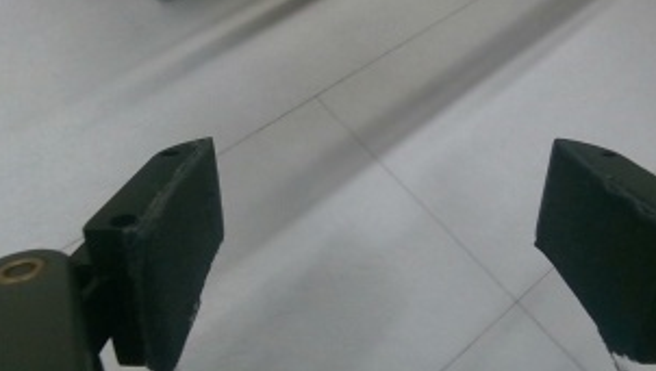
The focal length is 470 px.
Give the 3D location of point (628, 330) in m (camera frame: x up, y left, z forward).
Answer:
(-0.025, -0.052, 0.077)

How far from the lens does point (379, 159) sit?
151 mm

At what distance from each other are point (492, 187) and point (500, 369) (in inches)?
2.17

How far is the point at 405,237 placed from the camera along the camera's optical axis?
0.451ft

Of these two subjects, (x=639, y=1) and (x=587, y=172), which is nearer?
(x=587, y=172)

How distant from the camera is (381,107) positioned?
0.162 m

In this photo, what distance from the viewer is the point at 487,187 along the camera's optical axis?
0.145m

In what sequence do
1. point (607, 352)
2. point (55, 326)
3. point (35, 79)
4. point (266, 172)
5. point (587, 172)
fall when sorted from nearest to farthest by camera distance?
1. point (55, 326)
2. point (587, 172)
3. point (607, 352)
4. point (266, 172)
5. point (35, 79)

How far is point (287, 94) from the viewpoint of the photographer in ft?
0.542

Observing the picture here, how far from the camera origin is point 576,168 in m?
0.090

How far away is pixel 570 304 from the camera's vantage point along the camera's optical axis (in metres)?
0.126

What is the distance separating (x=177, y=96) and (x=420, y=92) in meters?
0.083

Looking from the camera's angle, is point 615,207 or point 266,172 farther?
point 266,172

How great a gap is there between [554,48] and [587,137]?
4.0 cm

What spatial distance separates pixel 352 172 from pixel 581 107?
3.29 inches

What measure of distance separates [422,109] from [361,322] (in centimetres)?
7.6

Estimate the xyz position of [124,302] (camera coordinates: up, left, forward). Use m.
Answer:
(-0.019, 0.033, 0.078)

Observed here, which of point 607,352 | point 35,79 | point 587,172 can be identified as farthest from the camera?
point 35,79

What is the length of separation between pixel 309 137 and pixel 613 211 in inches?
3.79

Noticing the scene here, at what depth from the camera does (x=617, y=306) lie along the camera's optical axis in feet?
0.261

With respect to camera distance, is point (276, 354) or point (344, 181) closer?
point (276, 354)

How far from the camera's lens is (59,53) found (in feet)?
0.577

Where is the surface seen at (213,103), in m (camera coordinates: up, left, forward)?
(0.028, 0.038, 0.164)
